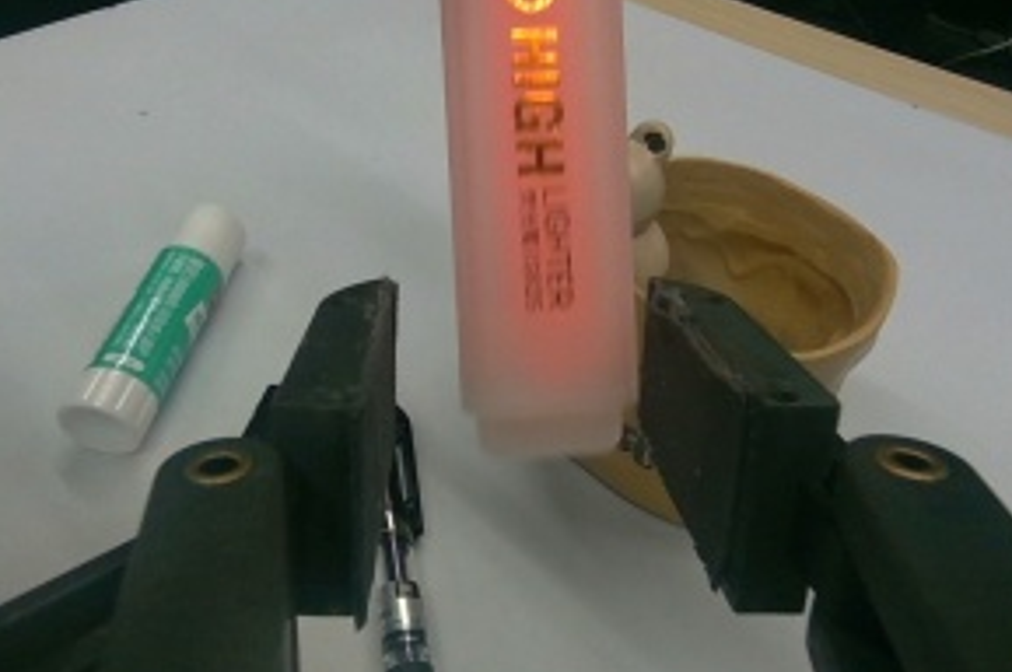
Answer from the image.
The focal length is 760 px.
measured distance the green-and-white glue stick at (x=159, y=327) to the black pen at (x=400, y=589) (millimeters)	115
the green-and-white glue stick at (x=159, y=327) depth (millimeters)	242
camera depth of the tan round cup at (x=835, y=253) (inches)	7.8
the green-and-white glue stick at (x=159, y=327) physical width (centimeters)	2.5
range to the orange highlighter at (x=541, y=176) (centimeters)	10.1
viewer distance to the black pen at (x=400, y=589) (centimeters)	19.2
